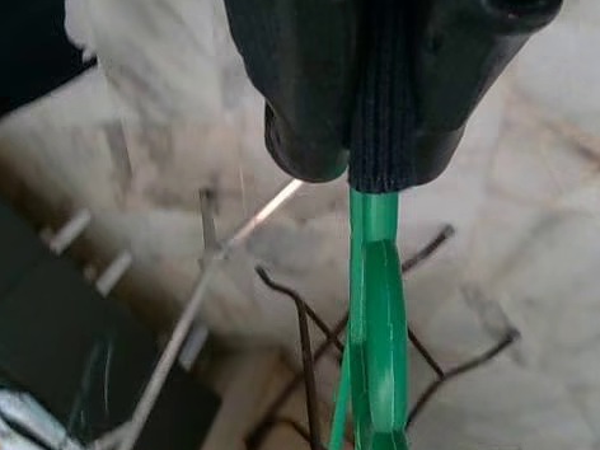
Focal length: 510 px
- which is nearer, the spot at pixel column 595, row 27 or the spot at pixel column 388, row 101
- the spot at pixel column 388, row 101
- How far would I have to move to get from the spot at pixel column 186, row 0 to the spot at pixel column 371, row 425 in a straight line?
- 106.1 centimeters
- What distance is the spot at pixel column 378, row 129 from the camera at?
- 7.0 centimeters
- Is the camera more than 190 centimeters away from the spot at pixel column 186, row 0? Answer yes or no.
- no
- How far away does the spot at pixel column 371, row 425 sit from the point where this was shot?
- 9.2 centimeters
- So how far is the spot at pixel column 595, row 27 from the spot at pixel column 378, row 129?
- 93.7 centimeters
- In this photo, does the spot at pixel column 160, row 123 lie less than 50 centimeters from the point the shot was taken from? Answer yes or no.
- no
- What's the distance from my viewpoint to the spot at pixel column 174, row 90?
- 117.4 centimeters
